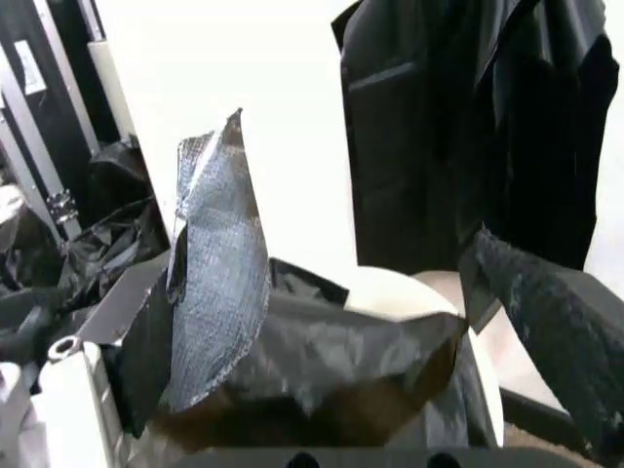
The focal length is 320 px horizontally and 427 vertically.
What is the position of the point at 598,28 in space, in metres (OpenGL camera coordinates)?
(0.221, 0.120, -0.241)

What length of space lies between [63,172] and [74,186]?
0.05m

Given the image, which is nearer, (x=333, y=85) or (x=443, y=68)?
(x=443, y=68)

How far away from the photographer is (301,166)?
1.829 feet

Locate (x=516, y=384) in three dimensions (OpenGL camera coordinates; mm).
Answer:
(328, -175, -498)

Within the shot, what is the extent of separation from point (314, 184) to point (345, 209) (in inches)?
2.55

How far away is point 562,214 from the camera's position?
0.30m

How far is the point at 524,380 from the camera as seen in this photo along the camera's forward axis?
0.49 meters

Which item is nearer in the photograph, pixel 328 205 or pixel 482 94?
pixel 482 94

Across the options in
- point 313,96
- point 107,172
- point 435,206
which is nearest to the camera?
point 435,206

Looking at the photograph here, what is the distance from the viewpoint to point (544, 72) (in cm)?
26.3

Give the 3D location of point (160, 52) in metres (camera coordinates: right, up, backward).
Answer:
(-0.304, 0.284, -0.639)

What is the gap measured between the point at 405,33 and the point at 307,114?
20.1 centimetres

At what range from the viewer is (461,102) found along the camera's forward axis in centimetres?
33.3

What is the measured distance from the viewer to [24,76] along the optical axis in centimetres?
92.8

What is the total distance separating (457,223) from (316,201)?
9.94 inches

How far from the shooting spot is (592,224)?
0.30m

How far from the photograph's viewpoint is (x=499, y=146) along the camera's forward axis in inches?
12.41

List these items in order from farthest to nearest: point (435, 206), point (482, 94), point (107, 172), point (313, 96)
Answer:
point (107, 172) > point (313, 96) > point (435, 206) > point (482, 94)

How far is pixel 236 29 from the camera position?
20.57 inches

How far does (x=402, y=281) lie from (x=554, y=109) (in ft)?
0.63

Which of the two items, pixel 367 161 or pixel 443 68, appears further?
pixel 367 161

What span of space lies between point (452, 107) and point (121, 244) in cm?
82.7
